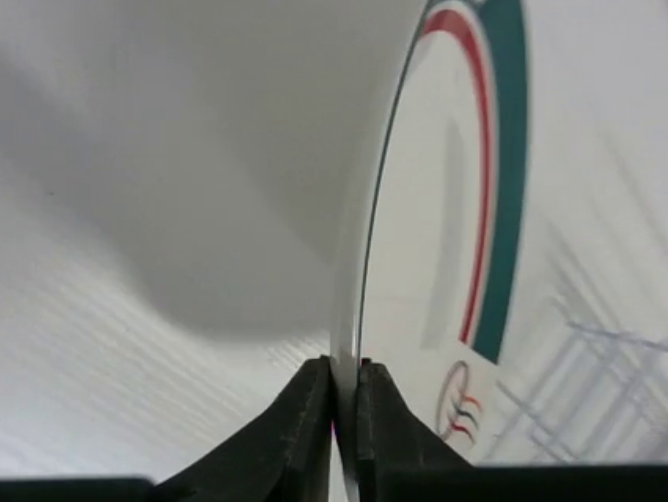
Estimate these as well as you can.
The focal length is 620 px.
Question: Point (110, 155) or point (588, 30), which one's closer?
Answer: Point (110, 155)

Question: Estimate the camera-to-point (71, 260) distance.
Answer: ~24.1 cm

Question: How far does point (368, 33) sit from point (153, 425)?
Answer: ~19.6 cm

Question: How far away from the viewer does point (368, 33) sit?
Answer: ~27.6 cm

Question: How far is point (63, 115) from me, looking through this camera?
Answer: ~22.8 cm

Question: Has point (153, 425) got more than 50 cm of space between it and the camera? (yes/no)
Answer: No

